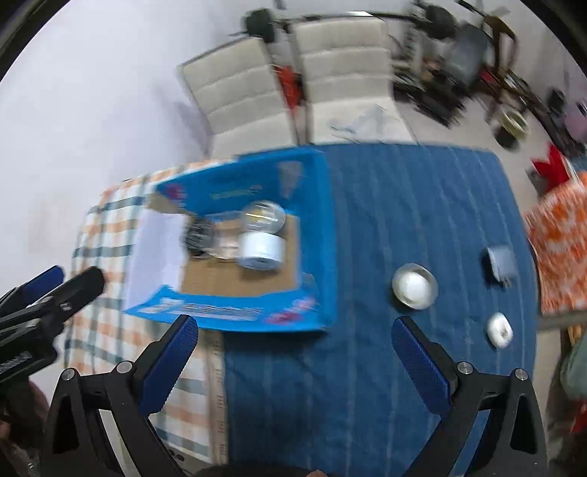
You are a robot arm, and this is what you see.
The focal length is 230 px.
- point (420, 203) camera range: 37 cm
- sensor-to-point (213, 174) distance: 37 cm
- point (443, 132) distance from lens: 126 cm
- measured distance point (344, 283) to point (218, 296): 22 cm
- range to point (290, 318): 27 cm
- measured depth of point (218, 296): 39 cm
